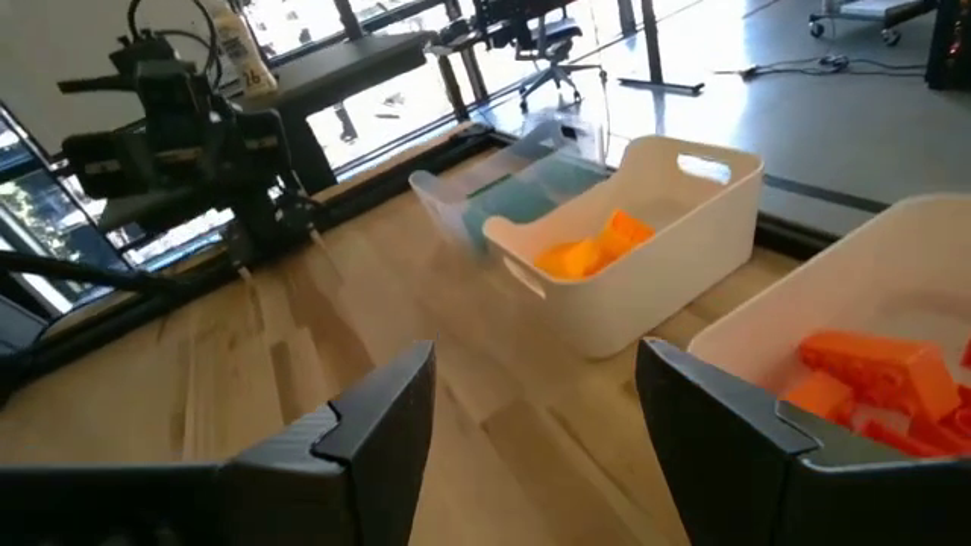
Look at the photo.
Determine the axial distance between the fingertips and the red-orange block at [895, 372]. Looks like 10.5 cm.
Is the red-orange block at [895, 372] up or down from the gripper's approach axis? Move down.
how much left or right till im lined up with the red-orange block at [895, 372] Close to 17.9 cm right.
